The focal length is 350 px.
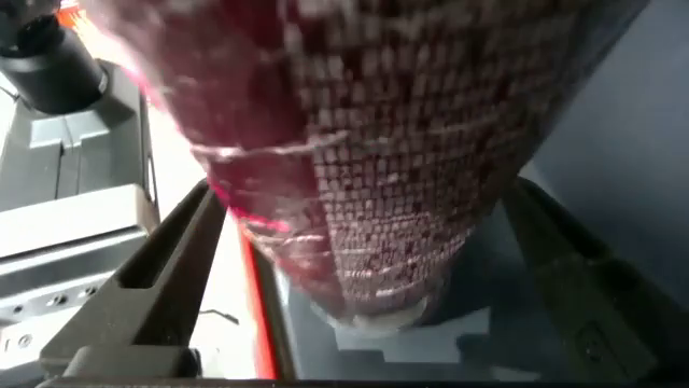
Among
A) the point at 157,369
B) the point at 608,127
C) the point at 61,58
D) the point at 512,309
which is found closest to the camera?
the point at 157,369

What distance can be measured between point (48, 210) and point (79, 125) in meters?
0.103

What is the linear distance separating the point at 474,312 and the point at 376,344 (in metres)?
0.047

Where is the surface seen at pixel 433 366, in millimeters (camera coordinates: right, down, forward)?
(39, 75, 151)

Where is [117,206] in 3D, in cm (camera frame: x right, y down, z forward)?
(-21.9, 1.3, 34.3)

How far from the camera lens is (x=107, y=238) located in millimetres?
332

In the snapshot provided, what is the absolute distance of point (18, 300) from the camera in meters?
0.314

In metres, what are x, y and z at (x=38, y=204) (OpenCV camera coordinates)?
(-0.292, 0.011, 0.336)

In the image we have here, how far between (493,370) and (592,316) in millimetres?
86

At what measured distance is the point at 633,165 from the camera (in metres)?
0.191

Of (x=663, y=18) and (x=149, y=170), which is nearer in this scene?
(x=663, y=18)

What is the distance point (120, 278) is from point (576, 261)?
0.105m

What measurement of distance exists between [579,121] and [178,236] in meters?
0.227

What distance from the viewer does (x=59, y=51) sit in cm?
34.7

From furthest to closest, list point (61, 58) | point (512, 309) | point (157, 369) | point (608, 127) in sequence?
point (61, 58) → point (608, 127) → point (512, 309) → point (157, 369)

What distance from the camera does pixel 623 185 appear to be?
0.610 ft

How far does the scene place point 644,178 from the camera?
0.187 metres

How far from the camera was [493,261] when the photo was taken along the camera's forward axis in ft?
0.558

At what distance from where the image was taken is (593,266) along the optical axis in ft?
0.266

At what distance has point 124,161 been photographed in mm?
375

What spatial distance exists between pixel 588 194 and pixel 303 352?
0.167 meters

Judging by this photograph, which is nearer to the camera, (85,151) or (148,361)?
(148,361)

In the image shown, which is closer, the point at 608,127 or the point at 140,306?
the point at 140,306
